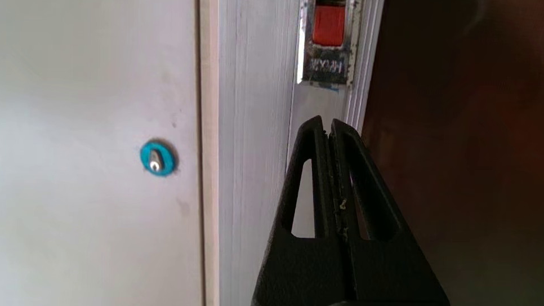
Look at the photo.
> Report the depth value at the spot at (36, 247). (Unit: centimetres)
62.0 centimetres.
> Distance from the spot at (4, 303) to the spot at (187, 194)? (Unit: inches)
18.2 inches.
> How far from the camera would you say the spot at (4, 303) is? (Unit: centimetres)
69.6 centimetres.
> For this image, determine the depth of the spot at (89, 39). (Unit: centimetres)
46.0 centimetres.
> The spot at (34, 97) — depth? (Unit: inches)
20.2 inches.
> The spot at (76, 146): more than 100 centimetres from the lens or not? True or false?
False.
